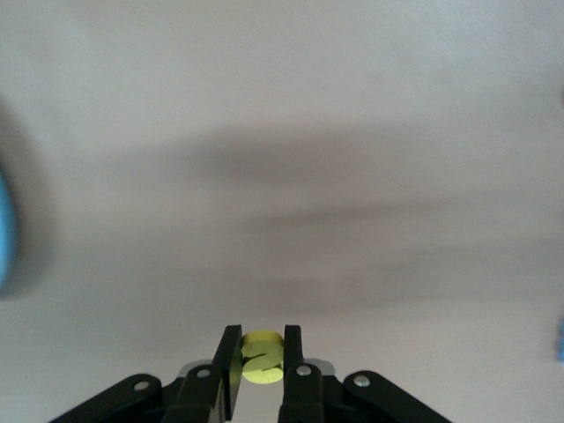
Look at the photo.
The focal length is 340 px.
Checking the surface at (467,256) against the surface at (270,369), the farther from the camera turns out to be the surface at (467,256).
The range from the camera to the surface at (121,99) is 8 in.
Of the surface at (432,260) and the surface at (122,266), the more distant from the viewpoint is the surface at (122,266).
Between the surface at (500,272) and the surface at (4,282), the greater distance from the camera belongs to the surface at (4,282).
